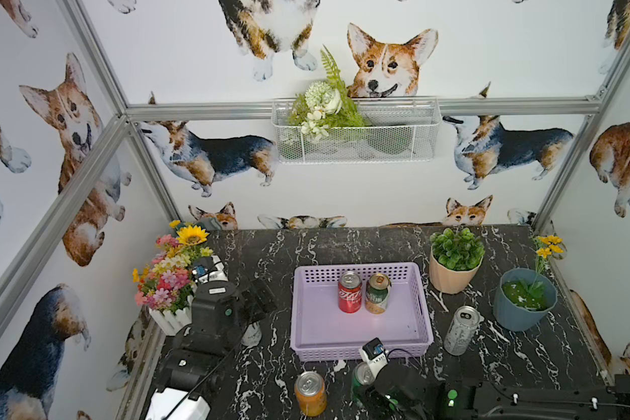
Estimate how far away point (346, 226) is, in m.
1.264
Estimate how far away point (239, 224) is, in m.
1.271
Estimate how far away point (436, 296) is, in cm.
106.9
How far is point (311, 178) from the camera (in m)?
1.122
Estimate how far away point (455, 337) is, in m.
0.892
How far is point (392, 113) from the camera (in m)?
0.939
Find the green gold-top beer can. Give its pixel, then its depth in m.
(377, 287), 0.956 m
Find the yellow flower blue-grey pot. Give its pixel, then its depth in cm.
(522, 295), 98.1 cm
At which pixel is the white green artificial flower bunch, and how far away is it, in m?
(312, 122), 0.812 m
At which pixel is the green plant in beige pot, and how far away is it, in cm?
(457, 255), 98.4 cm
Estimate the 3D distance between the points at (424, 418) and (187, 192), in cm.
94.3
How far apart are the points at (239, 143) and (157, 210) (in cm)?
34.6
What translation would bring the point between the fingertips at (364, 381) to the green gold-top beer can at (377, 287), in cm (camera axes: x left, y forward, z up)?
-4.1, 14.8, 19.3
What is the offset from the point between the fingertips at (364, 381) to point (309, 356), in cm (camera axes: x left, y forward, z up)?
12.9, 11.0, 2.6
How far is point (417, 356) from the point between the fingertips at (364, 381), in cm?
19.1
